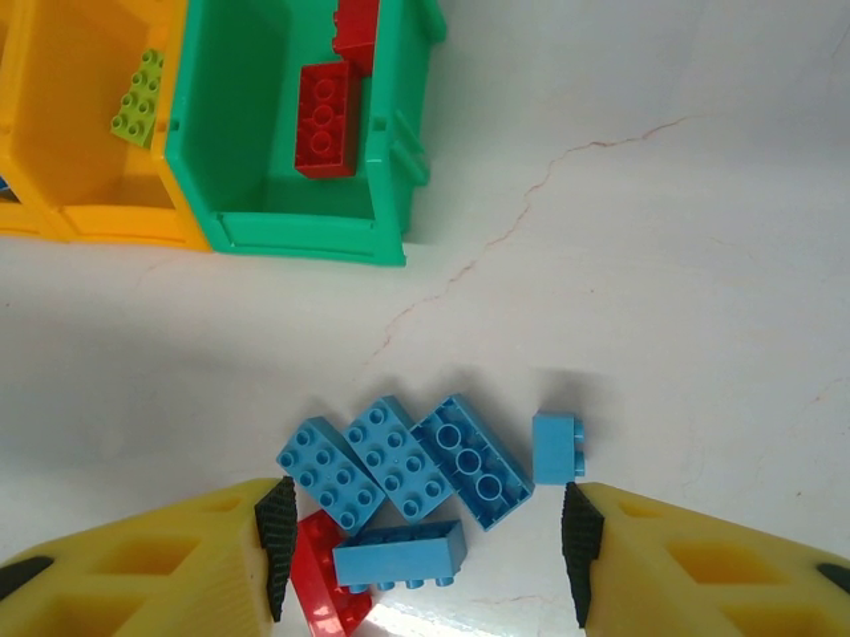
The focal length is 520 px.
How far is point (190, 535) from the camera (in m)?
0.070
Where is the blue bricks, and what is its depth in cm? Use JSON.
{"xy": [425, 465], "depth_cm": 27.3}
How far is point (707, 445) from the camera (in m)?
0.253
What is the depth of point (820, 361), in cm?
24.3
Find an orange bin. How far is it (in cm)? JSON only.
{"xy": [121, 219], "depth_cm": 31.8}
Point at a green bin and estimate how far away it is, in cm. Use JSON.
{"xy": [307, 239], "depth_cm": 28.5}
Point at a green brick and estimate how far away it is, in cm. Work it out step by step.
Pixel: (140, 97)
Endpoints: (130, 142), (144, 51)
Size in the image = sqrt((144 - 130)**2 + (142 - 51)**2) = 92 px
Real size ~ 6.3 cm
Depth = focal length * real size / size in the image = 520 * 6.3 / 92 = 35.6 cm
